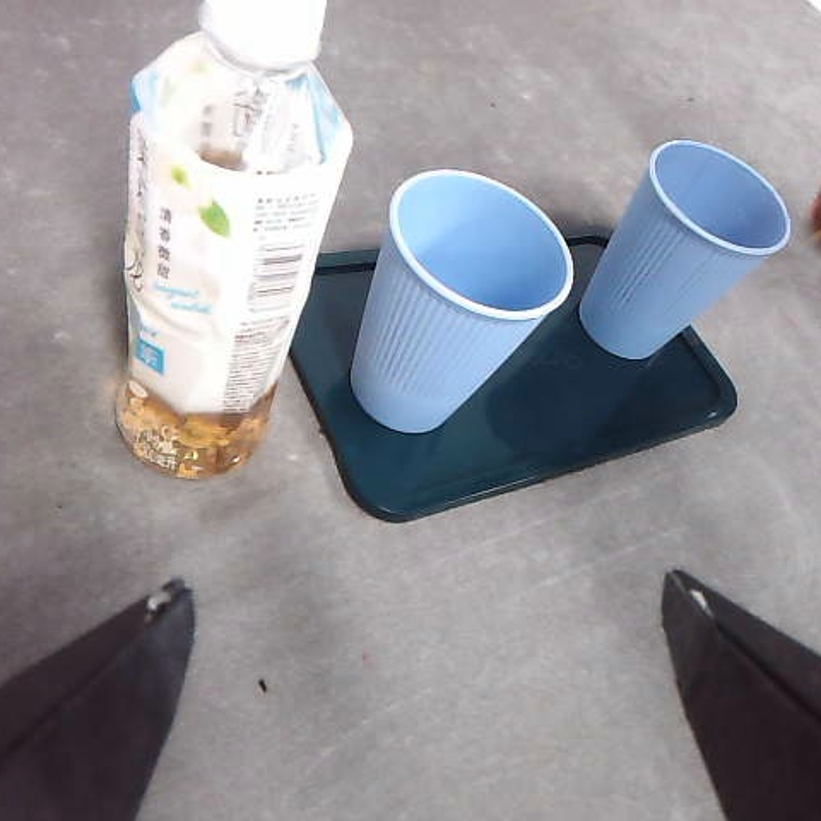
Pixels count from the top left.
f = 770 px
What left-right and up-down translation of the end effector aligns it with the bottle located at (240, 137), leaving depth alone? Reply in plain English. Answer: The move is 5.3 centimeters left and 6.7 centimeters up.
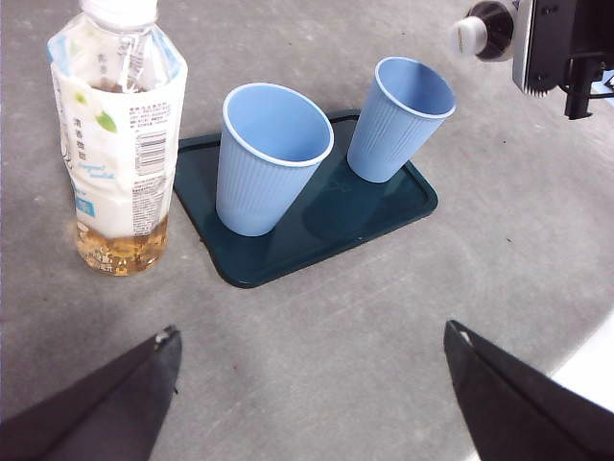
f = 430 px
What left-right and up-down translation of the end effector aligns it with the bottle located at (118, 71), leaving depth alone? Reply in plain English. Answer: The move is 9.1 centimeters left and 6.9 centimeters up.
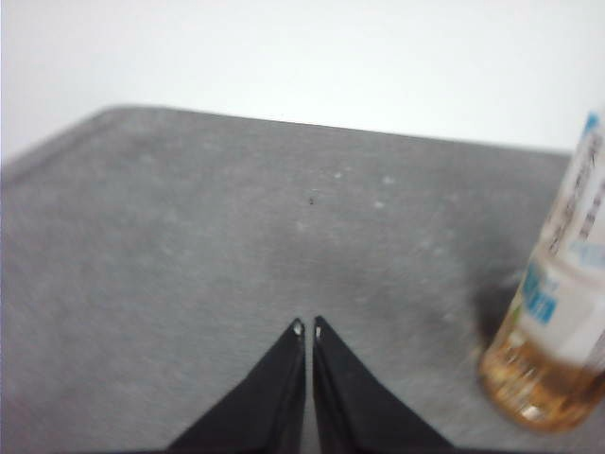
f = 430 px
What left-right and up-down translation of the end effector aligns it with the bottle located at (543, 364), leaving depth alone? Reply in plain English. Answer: The move is 12.7 centimeters right and 8.3 centimeters down.
